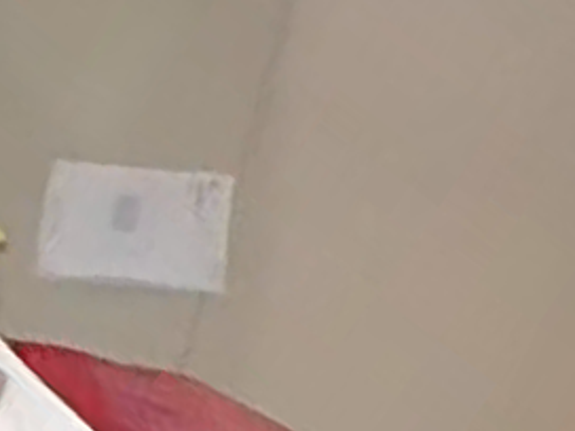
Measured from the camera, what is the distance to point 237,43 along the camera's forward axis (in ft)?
6.760

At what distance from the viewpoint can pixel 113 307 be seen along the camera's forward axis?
158.6cm

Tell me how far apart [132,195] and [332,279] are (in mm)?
302

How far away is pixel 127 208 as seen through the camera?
1568 millimetres

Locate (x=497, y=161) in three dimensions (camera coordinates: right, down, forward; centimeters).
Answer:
(27.3, -6.9, 182.1)

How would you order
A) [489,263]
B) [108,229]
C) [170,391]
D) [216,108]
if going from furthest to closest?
[216,108], [489,263], [108,229], [170,391]

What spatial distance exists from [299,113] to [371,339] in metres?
0.295

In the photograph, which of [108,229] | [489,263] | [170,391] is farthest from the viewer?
[489,263]

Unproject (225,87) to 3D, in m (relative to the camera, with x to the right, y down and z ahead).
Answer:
(-0.092, -0.188, 2.080)

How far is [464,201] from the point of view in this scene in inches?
71.06

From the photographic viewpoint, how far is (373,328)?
174.5cm

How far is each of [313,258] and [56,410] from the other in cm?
128.9

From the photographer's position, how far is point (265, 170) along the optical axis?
1.712m

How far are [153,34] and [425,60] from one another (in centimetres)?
45.5

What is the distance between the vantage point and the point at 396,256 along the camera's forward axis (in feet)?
5.799

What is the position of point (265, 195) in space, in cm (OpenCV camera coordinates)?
(-2.7, -2.4, 170.6)

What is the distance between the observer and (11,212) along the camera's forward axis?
2.083 meters

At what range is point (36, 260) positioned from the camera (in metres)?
1.533

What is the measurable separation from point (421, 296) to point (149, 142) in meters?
0.541

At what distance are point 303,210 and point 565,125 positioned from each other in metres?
0.375

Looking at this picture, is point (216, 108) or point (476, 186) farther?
point (216, 108)

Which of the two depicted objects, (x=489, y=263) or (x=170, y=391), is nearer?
(x=170, y=391)

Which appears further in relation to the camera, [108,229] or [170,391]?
[108,229]
